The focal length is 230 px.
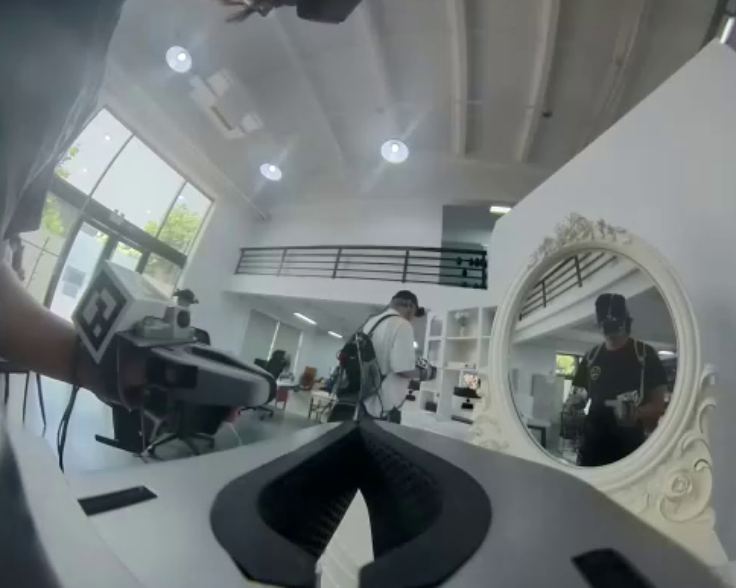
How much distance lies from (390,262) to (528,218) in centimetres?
272.6

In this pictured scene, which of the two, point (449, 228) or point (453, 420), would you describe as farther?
point (449, 228)

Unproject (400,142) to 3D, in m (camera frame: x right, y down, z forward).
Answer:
(0.635, -2.961, 3.996)

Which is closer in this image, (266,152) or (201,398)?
(201,398)

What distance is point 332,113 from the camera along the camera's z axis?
12.267 feet

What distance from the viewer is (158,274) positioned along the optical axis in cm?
364.3

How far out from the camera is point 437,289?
412.5cm

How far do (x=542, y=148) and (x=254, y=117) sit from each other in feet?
19.481

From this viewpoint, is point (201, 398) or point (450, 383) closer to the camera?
point (201, 398)

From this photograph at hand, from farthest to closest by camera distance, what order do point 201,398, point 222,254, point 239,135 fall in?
point 222,254 > point 239,135 > point 201,398

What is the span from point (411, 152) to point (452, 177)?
1079 millimetres

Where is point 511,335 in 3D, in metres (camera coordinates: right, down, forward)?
(0.444, 0.124, 0.633)

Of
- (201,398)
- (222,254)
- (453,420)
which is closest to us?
(201,398)

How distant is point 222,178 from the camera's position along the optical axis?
459.7cm

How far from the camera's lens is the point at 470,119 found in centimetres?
372.6

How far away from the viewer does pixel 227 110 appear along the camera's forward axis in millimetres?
3303

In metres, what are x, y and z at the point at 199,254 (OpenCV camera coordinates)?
(-3.729, -0.914, 4.397)

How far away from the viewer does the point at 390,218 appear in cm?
495.1

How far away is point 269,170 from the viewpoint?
184.46 inches

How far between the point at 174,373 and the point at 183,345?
57 mm

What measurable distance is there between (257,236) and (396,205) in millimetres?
3559

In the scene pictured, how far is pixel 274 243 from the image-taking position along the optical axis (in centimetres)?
528.4

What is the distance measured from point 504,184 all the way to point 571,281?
5.097 meters
